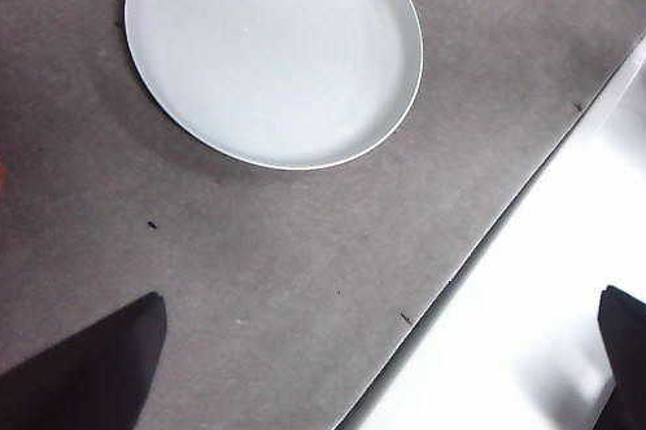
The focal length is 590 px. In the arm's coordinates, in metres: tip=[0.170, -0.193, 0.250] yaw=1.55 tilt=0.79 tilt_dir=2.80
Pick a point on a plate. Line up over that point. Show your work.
Plate: pixel (273, 29)
Going straight down, the gripper lands at: (260, 365)
Error right in the picture ≈ -0.009 m (measured in the arm's xy plane; from this camera angle, the point appears right of the landing spot)
Error up in the picture ≈ 0.206 m
Picture right, in the arm's axes = (cos(yaw), sin(yaw)) = (cos(1.55), sin(1.55)) = (0.021, 1.000)
Picture up, in the arm's axes = (-sin(yaw), cos(yaw)) = (-1.000, 0.021)
Move = error right * picture right + error up * picture up = -0.009 * (0.021, 1.000) + 0.206 * (-1.000, 0.021) = (-0.206, -0.005) m
New position = tip + move = (0.170, -0.193) + (-0.206, -0.005) = (-0.036, -0.198) m
Length of the move = sqrt((-0.206)^2 + (-0.005)^2) = 0.206 m
Lined up already (within 0.02 m)? 0.206 >= 0.02, so no
